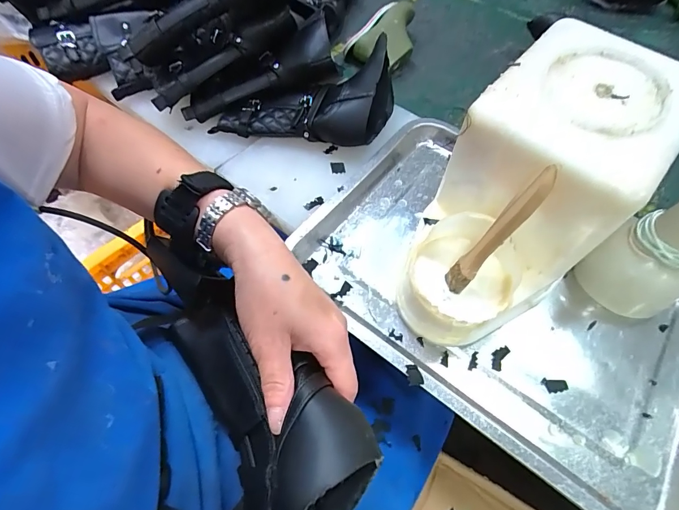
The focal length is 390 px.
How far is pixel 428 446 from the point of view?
15.80 inches

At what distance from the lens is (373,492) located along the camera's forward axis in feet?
1.149

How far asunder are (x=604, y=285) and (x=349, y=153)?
300 mm

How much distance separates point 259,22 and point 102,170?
28.0 centimetres

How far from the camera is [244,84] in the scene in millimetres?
464

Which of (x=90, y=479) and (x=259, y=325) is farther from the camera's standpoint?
(x=259, y=325)

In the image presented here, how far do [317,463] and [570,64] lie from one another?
1.068ft

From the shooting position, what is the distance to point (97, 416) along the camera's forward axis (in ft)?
0.627

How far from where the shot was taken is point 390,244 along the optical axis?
409 mm

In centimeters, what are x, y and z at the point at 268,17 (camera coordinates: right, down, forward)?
(-8.4, -28.1, 45.2)

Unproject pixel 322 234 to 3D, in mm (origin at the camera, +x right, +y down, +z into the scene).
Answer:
(-18, -22, 406)

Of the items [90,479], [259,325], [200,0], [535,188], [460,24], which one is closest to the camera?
[90,479]

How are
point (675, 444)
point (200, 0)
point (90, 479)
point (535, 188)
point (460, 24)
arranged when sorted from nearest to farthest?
1. point (90, 479)
2. point (535, 188)
3. point (675, 444)
4. point (200, 0)
5. point (460, 24)

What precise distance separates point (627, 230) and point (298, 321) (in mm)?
316

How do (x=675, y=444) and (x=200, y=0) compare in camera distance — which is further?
(x=200, y=0)

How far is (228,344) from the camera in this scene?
0.953 ft

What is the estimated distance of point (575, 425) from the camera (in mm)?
325

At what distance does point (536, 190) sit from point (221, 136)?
367 millimetres

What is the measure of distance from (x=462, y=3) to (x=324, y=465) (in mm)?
860

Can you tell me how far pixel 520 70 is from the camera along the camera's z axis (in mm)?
292

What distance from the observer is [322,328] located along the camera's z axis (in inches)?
9.34

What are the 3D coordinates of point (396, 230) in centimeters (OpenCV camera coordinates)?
(6.2, -2.7, 41.8)

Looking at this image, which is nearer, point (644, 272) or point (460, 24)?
point (644, 272)
